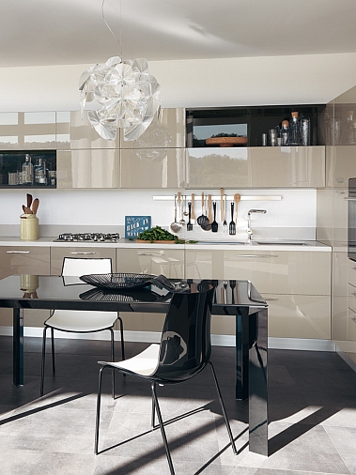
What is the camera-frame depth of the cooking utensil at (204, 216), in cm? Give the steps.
Edge pixels: (201, 193), (208, 228)
Physical span across the line of sight: about 34.9 cm
Span in the image = sqrt((208 - 201)^2 + (228 - 193)^2) = 36 px
Focal length: about 590 px
Depth = focal length * physical span / span in the image = 590 * 34.9 / 36 = 572.0 cm
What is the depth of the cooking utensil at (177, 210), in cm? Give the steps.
Edge pixels: (180, 191), (174, 234)
Physical span across the line of sight: about 41.9 cm
Span in the image = sqrt((180 - 174)^2 + (234 - 191)^2) = 43 px
Depth = focal length * physical span / span in the image = 590 * 41.9 / 43 = 574.9 cm
